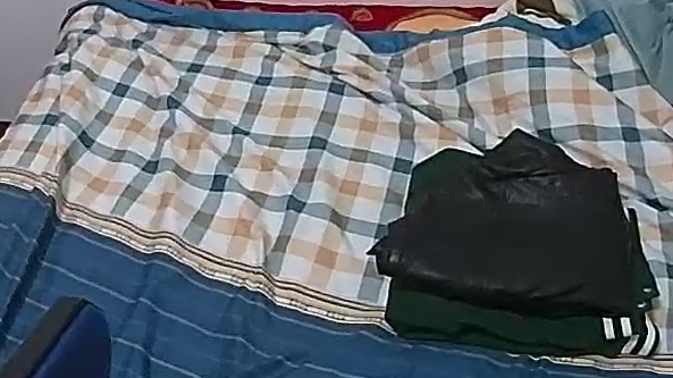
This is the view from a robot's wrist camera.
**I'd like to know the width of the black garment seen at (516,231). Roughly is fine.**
~10 inches

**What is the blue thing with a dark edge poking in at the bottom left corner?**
Probably the back of a chair

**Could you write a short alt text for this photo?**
Folded dark clothes rest on a bed covered with a checked, blue-bordered spread.

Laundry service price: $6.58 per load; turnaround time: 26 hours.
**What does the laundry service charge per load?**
The laundry service charges $6.58 per load.

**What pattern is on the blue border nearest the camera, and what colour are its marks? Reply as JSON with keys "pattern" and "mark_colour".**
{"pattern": "thin stripes", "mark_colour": "pale blue-white"}

